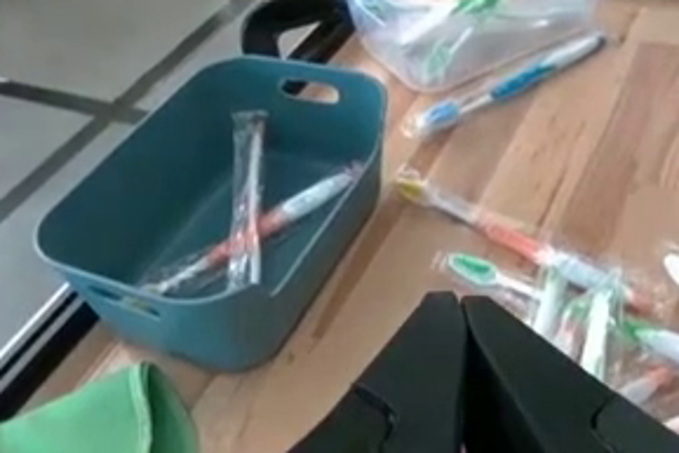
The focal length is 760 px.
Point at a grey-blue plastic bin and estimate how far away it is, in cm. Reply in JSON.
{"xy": [144, 214], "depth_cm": 48.4}
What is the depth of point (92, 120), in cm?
221.7
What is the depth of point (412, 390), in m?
0.07
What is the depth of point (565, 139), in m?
0.54
